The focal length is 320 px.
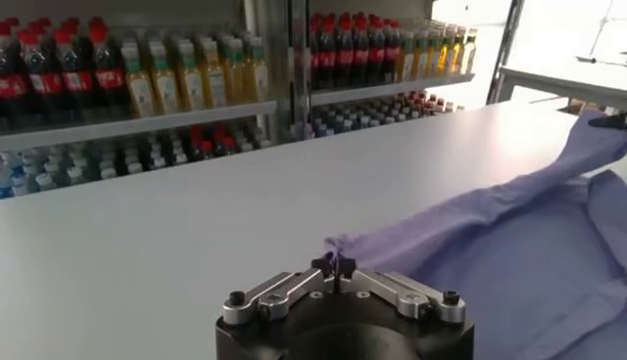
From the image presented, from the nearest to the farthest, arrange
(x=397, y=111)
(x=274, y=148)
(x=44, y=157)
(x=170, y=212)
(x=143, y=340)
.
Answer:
(x=143, y=340)
(x=170, y=212)
(x=274, y=148)
(x=44, y=157)
(x=397, y=111)

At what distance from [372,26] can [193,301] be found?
3.905 feet

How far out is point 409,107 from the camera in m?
1.539

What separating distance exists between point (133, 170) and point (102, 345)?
85.7 cm

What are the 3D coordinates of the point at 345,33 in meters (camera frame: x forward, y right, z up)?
(1.150, 0.113, 0.542)

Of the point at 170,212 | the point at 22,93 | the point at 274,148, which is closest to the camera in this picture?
the point at 170,212

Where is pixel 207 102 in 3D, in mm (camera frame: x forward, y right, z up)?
(1033, -341, 267)

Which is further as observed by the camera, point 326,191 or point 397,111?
point 397,111

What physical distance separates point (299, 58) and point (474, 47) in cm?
94.1

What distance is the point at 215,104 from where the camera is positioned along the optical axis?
1.036 metres

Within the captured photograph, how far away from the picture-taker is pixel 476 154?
0.596 metres

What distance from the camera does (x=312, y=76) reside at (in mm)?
1157

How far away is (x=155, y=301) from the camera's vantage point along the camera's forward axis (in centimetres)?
30.8

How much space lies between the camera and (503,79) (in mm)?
1377

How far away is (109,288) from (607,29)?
3.916 m

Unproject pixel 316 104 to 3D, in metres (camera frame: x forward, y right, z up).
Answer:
(1.181, 0.012, 0.296)

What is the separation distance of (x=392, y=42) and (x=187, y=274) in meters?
1.191

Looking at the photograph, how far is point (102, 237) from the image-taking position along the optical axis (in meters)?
0.383

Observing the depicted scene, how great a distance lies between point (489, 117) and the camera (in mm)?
771

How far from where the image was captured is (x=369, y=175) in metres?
0.521

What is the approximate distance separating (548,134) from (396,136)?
1.104 ft

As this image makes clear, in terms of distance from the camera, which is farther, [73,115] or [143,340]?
[73,115]

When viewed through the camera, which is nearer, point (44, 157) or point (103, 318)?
point (103, 318)
